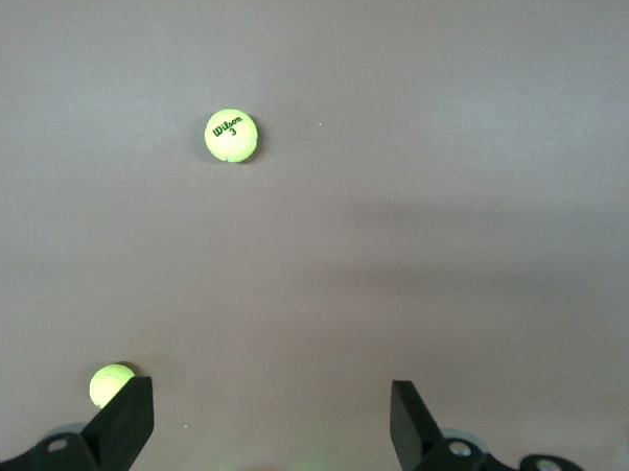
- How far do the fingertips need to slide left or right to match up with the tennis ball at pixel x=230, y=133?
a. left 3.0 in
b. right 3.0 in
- a
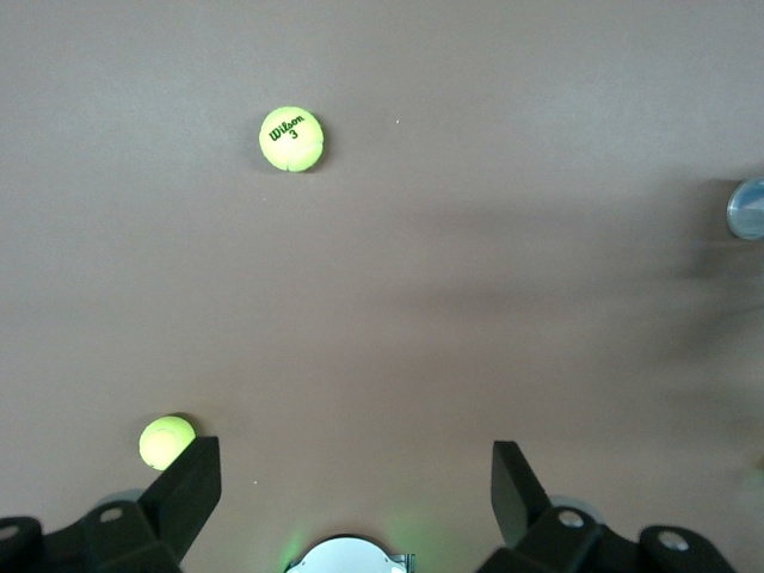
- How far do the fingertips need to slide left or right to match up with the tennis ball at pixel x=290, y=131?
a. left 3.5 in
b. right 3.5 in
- a
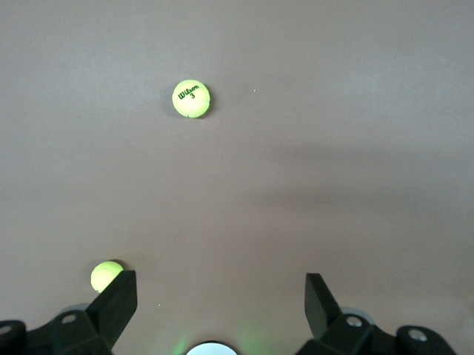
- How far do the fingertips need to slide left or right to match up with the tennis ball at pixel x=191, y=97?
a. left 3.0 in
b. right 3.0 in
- a
